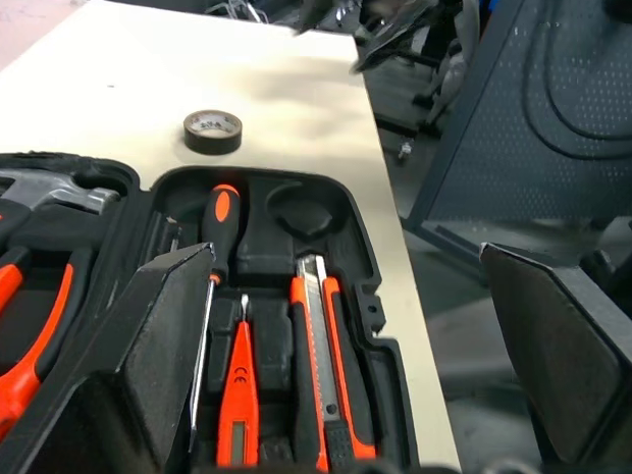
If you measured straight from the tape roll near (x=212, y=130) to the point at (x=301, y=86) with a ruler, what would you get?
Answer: 14.8 cm
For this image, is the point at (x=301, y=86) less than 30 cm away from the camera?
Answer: no
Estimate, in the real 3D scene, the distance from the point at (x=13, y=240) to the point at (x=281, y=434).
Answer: 17.9 cm
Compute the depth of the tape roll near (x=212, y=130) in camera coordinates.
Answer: 36.6 cm
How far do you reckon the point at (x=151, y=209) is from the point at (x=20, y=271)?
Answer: 7.6 cm
